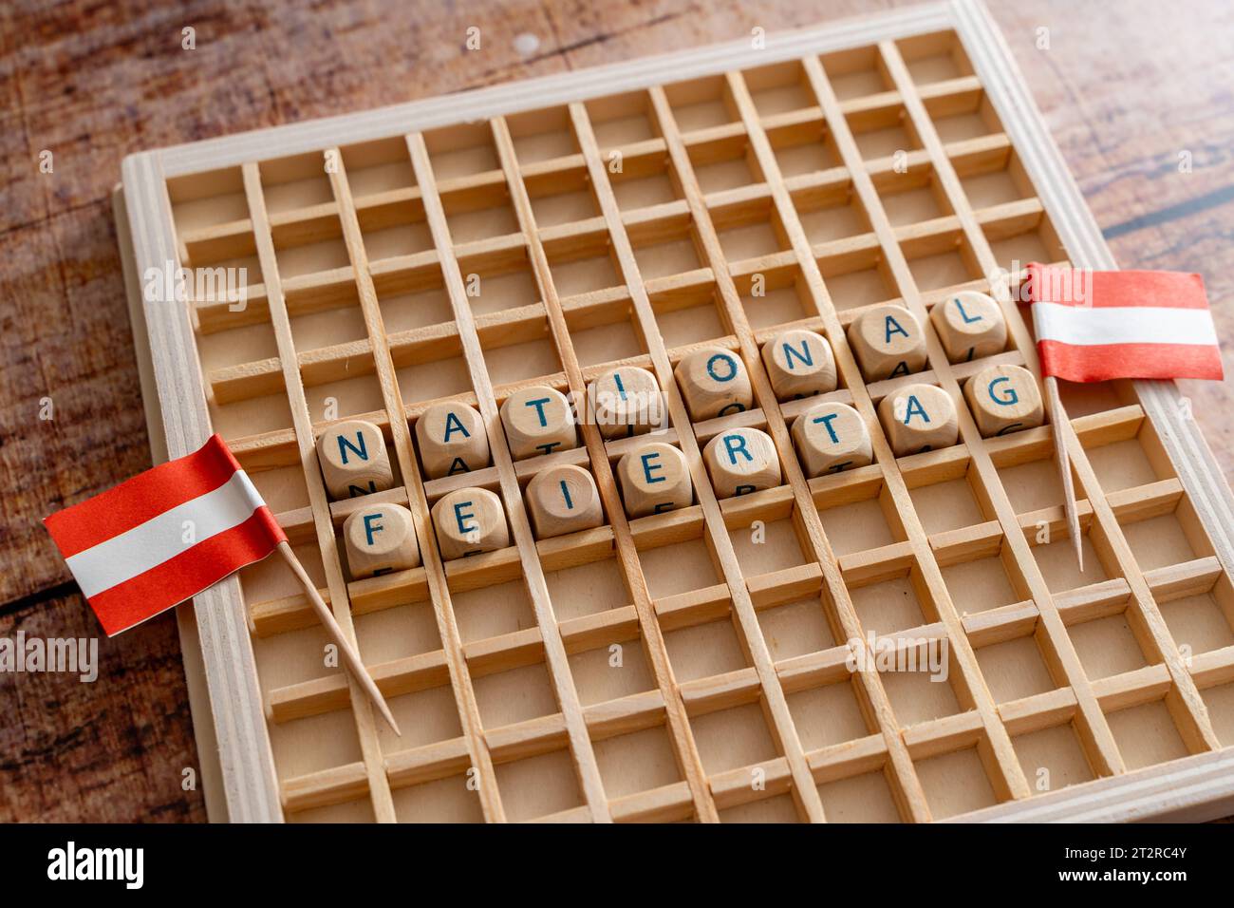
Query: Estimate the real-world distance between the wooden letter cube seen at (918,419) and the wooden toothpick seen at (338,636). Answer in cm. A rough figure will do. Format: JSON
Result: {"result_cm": 9}
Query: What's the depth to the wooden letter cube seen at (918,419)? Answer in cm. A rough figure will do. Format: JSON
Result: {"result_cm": 27}
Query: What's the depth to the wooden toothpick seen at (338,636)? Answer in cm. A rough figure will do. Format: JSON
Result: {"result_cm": 26}
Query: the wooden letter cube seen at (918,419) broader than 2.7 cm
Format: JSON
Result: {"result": false}
